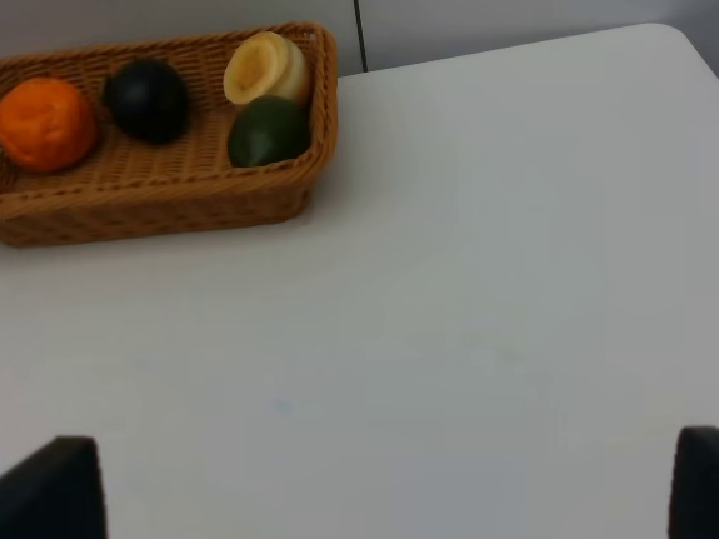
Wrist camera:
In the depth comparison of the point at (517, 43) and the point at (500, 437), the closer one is the point at (500, 437).
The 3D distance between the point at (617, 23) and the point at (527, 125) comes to 0.154 m.
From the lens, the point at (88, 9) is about 0.630 m away.
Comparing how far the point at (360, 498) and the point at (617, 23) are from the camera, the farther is the point at (617, 23).
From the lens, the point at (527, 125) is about 0.590 m away.
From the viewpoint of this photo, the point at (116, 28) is 0.642 m away.
